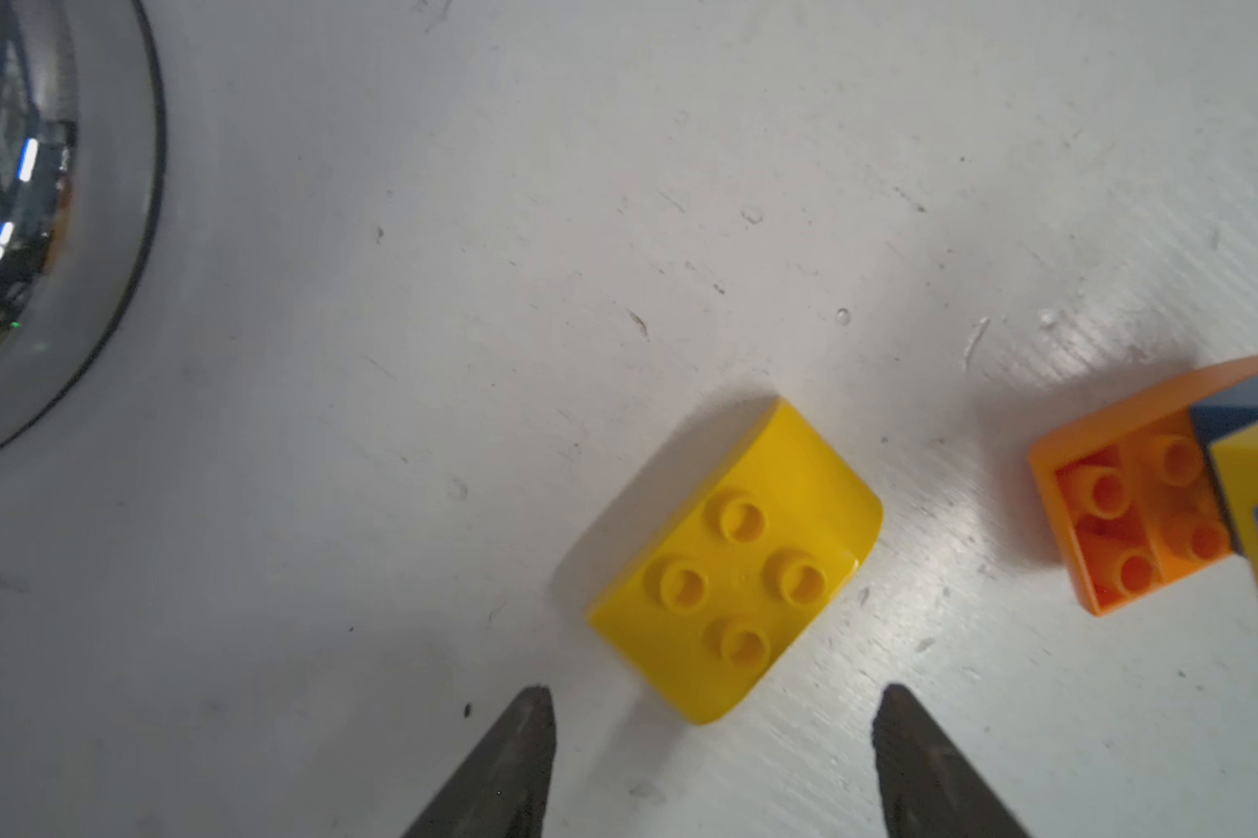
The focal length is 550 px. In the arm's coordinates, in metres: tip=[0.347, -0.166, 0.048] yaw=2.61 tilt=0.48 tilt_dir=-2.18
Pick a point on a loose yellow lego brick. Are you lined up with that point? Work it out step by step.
Loose yellow lego brick: at (739, 566)
Spot straight below the gripper: (678, 661)
Offset right in the picture ≈ 0.012 m
Offset up in the picture ≈ 0.017 m
Picture right, in the arm's axes = (cos(yaw), sin(yaw)) = (cos(2.61), sin(2.61)) = (-0.862, 0.507)
Picture up, in the arm's axes = (-sin(yaw), cos(yaw)) = (-0.507, -0.862)
Move = offset right * picture right + offset up * picture up = 0.012 * (-0.862, 0.507) + 0.017 * (-0.507, -0.862) = (-0.019, -0.009) m
Target = tip + move = (0.347, -0.166) + (-0.019, -0.009) = (0.328, -0.175) m
Distance to move = sqrt((-0.019)^2 + (-0.009)^2) = 0.021 m
Lined up (within 0.02 m)? 0.021 >= 0.02, so no
